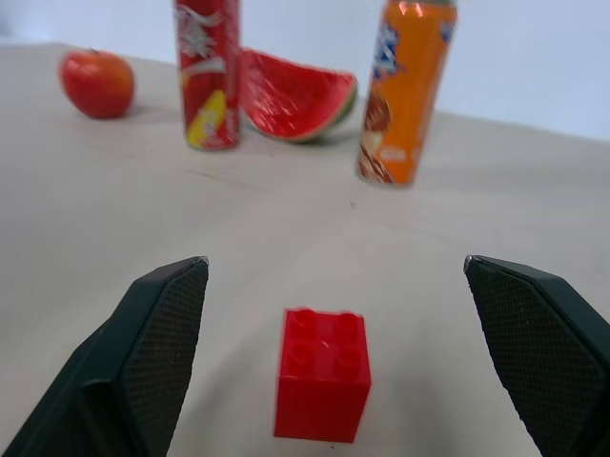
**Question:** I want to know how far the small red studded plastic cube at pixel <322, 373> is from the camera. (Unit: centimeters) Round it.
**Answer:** 12 centimeters.

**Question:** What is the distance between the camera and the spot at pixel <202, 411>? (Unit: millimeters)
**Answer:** 139 millimeters.

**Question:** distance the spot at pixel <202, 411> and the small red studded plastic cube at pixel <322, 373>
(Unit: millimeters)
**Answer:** 54 millimeters.

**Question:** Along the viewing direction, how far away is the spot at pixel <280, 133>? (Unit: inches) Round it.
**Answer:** 15 inches.

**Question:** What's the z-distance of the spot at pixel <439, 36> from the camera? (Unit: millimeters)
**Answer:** 255 millimeters.

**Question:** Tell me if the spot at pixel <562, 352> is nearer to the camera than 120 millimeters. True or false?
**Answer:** True.

